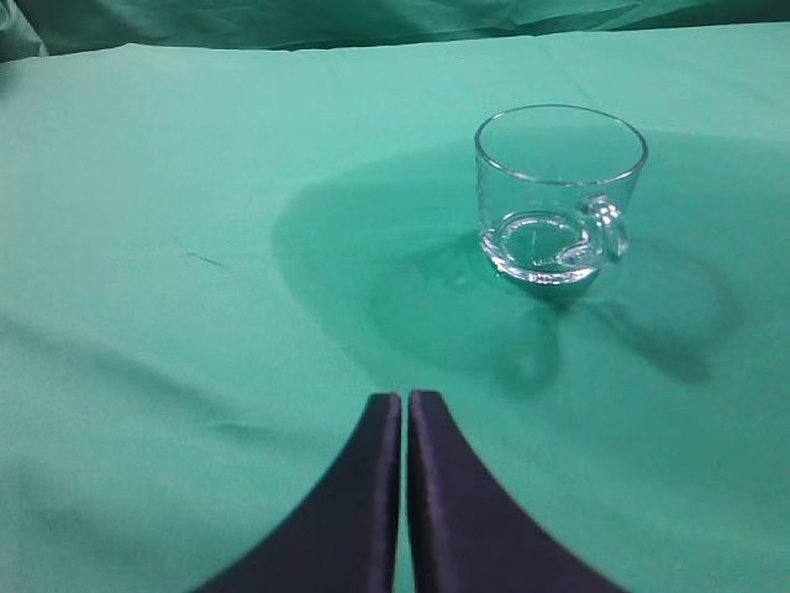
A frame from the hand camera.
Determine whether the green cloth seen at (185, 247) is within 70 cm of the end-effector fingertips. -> yes
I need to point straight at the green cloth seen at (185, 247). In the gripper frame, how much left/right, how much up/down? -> left: 13.6 cm, then down: 4.4 cm
